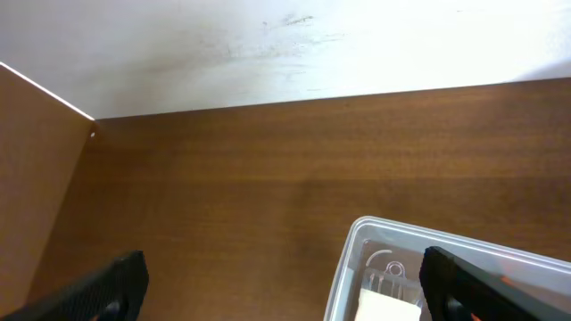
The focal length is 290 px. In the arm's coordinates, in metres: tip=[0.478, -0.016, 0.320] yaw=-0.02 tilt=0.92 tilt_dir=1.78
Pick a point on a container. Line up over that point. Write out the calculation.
Container: at (385, 241)
Spot straight below the gripper: (353, 288)
Gap right in the image ≈ 0.048 m
Gap up in the image ≈ 0.060 m
Image right, in the arm's axes = (cos(yaw), sin(yaw)) = (cos(-0.02), sin(-0.02)) = (1.000, -0.020)
Image up, in the arm's axes = (-sin(yaw), cos(yaw)) = (0.020, 1.000)
Move = gap right * image right + gap up * image up = 0.048 * (1.000, -0.020) + 0.060 * (0.020, 1.000) = (0.049, 0.059) m
Target = tip + move = (0.478, -0.016) + (0.049, 0.059) = (0.527, 0.043) m
Length of the move = sqrt(0.049^2 + 0.059^2) = 0.077 m
Lined up before the move (within 0.02 m)? 0.077 >= 0.02, so no
